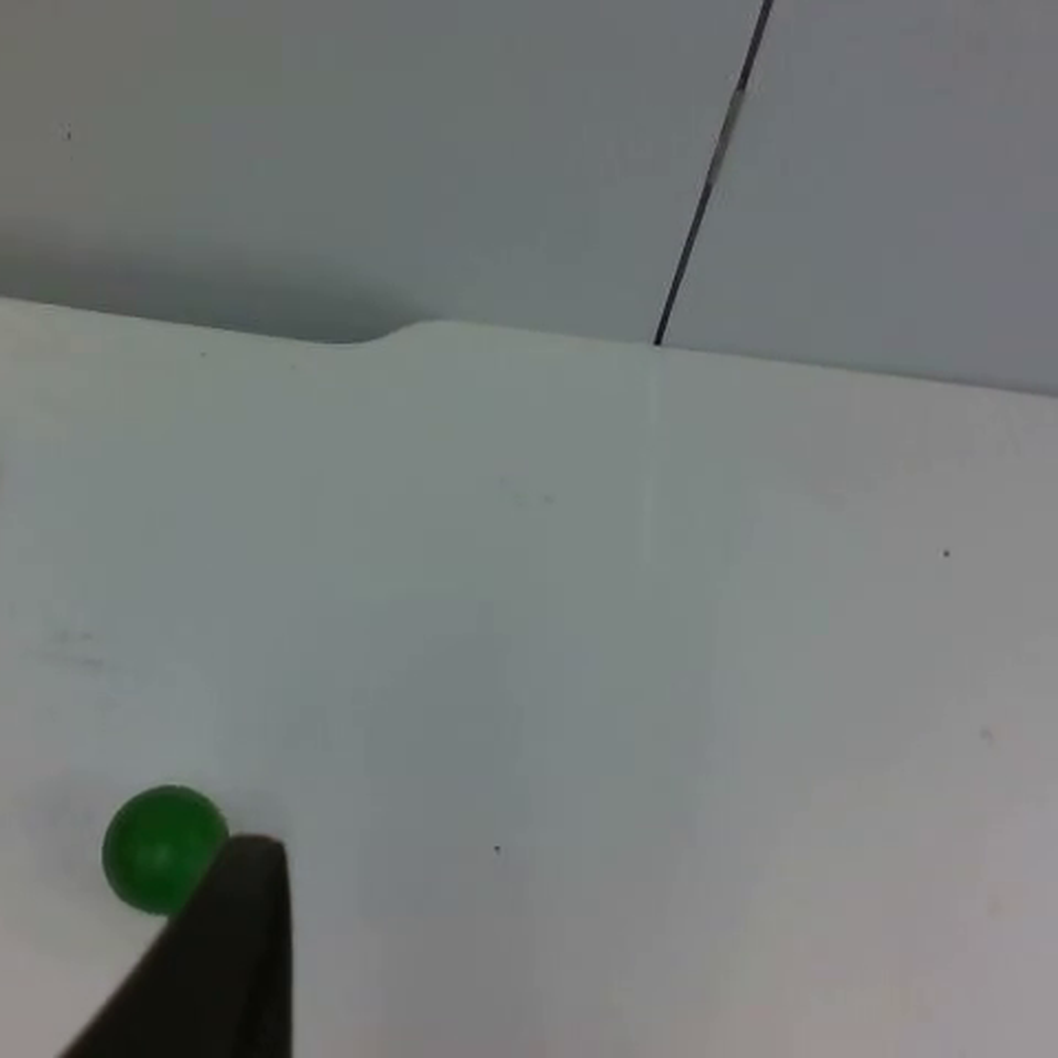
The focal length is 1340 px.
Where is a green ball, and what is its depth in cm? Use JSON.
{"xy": [168, 832], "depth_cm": 46.4}
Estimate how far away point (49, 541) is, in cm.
58.9
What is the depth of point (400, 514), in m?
0.611
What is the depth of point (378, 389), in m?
0.661
